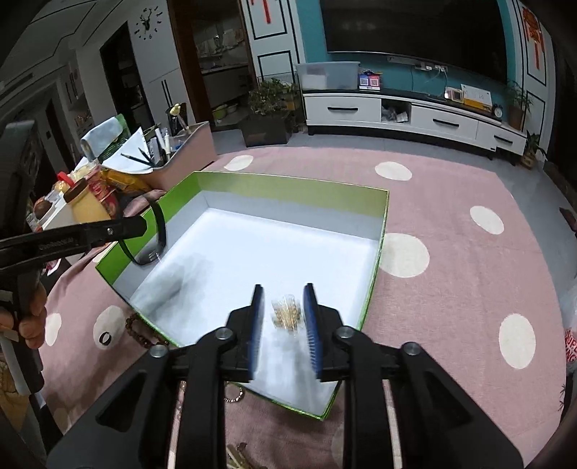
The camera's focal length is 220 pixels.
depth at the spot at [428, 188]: 12.4 inches
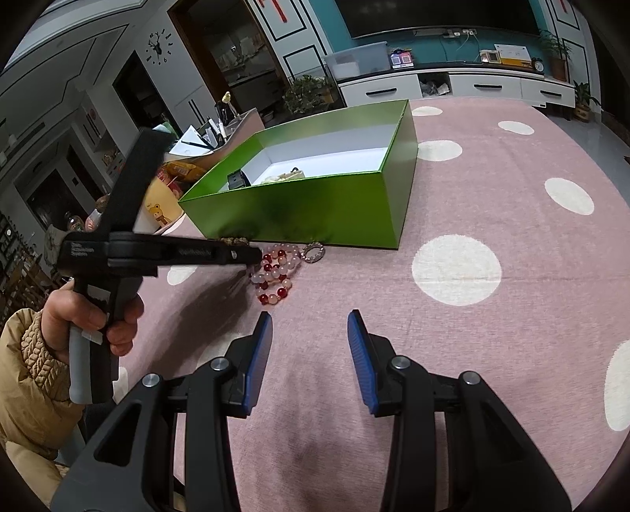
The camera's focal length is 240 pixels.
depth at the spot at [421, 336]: 5.5 inches
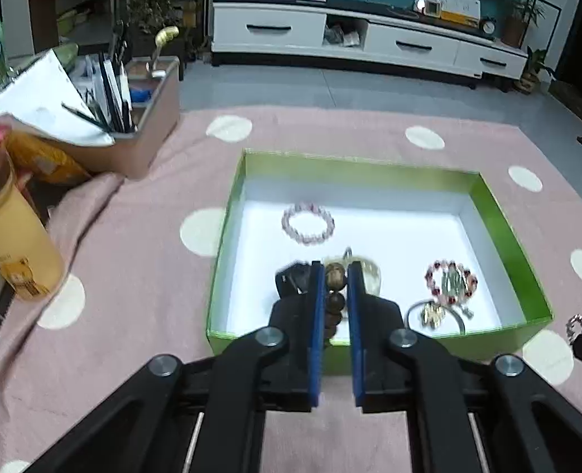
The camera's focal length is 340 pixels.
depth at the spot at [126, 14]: 57.5 inches
